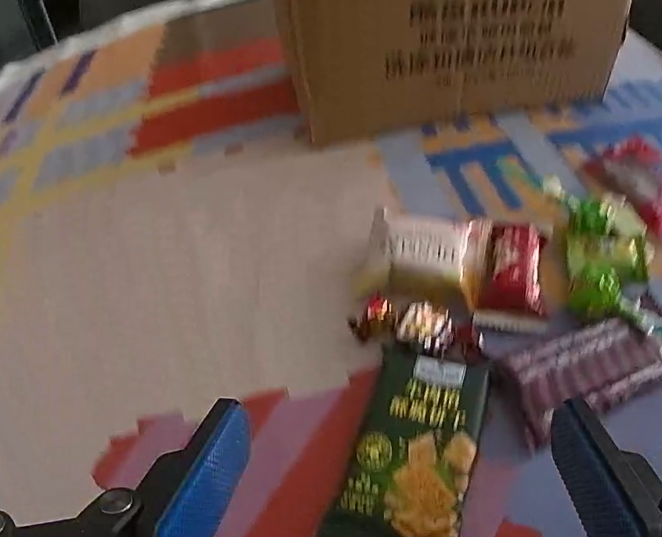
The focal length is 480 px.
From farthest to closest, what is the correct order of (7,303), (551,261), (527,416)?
(7,303) → (551,261) → (527,416)

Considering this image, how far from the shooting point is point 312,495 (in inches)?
6.97

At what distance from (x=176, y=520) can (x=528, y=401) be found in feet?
0.49

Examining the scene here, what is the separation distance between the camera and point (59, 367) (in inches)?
9.18

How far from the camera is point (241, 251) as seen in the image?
26.5cm

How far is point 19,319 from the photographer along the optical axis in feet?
0.85

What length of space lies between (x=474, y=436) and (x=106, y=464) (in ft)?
0.54

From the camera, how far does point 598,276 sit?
192 mm

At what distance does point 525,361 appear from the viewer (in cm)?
19.1

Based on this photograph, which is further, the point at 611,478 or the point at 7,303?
the point at 7,303

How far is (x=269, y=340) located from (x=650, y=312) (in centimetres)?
18.6

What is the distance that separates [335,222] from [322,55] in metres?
0.10

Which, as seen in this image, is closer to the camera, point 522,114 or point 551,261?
point 551,261

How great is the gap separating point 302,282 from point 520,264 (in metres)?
0.11

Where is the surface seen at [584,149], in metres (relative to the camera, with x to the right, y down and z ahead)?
(0.168, -0.082, 0.284)

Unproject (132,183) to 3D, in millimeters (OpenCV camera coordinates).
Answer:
(-145, -61, 323)

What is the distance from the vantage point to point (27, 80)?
536mm

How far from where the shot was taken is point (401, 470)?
16.8cm

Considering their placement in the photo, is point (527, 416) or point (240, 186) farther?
point (240, 186)

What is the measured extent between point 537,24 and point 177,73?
0.33 meters

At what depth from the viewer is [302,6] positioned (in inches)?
8.99

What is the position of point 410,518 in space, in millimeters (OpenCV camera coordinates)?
(27, 91, 157)

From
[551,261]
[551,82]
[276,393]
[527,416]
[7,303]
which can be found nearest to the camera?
[527,416]
